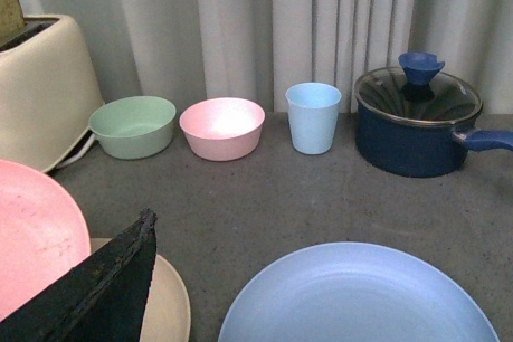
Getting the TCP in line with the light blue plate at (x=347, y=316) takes 32 mm right and 267 mm down.
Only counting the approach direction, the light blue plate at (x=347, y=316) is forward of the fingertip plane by 181 mm.
